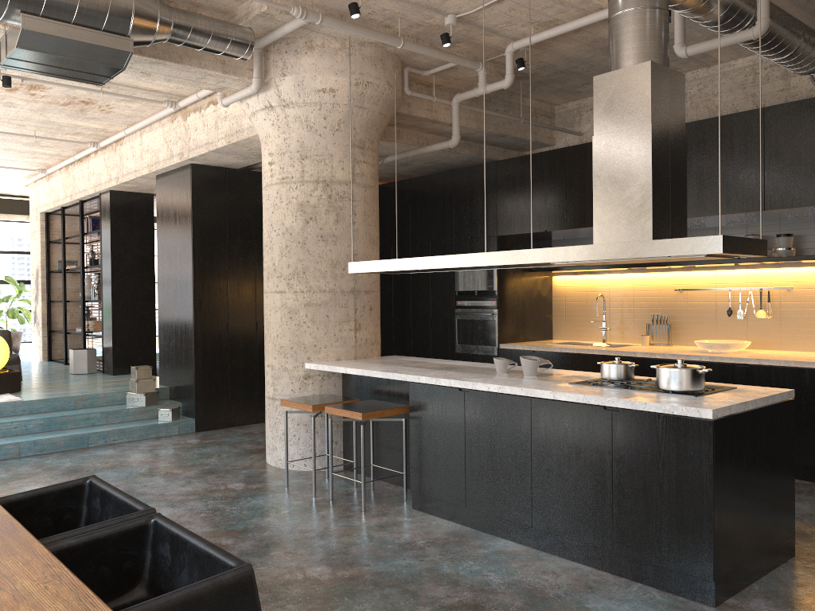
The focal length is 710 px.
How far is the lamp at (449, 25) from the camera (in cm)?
577.4
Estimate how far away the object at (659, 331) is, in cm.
746.6
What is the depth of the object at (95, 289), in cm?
1161.0
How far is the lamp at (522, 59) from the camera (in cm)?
640.0
